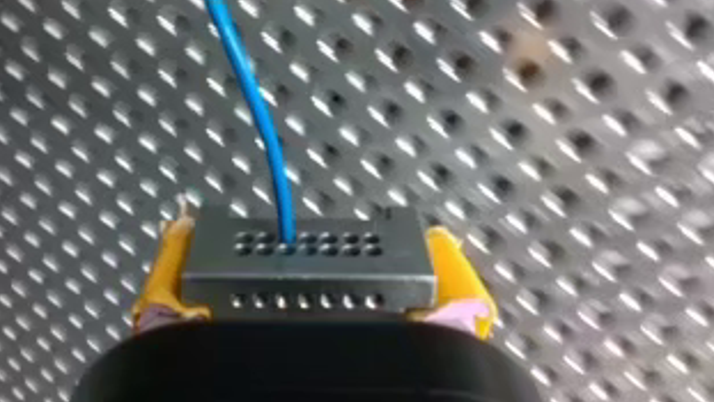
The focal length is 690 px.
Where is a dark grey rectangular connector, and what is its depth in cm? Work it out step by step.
Pixel: (354, 272)
Endpoints: (187, 261), (428, 261)
Size in the image = 428 - 187 = 241 px
Physical size: about 3.9 cm
Distance from the camera = focal length * physical size / size in the image = 690 * 3.9 / 241 = 11.2 cm
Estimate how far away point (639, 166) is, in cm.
21.1
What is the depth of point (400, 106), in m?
0.229
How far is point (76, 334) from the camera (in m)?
0.327
